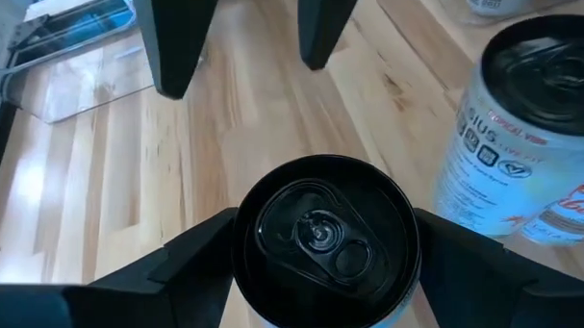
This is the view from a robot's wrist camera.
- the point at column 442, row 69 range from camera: 12.1 inches
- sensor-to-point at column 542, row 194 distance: 4.8 inches
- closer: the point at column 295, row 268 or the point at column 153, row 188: the point at column 295, row 268
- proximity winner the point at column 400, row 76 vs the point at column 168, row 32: the point at column 168, row 32
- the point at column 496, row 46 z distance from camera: 4.4 inches
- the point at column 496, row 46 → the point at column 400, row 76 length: 8.3 inches
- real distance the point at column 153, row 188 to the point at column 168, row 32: 8.6 inches
